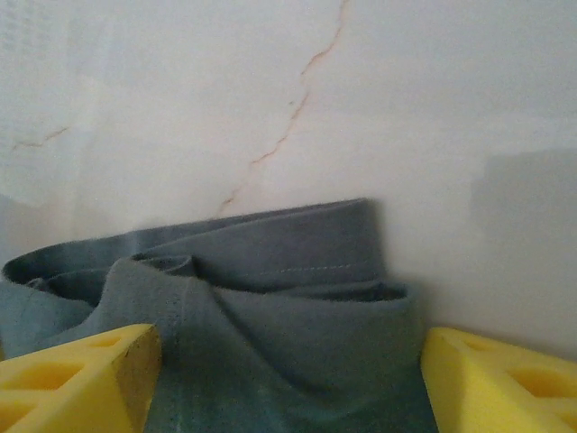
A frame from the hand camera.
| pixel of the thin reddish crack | column 305, row 97 |
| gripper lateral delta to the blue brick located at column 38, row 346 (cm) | Blue brick not visible. |
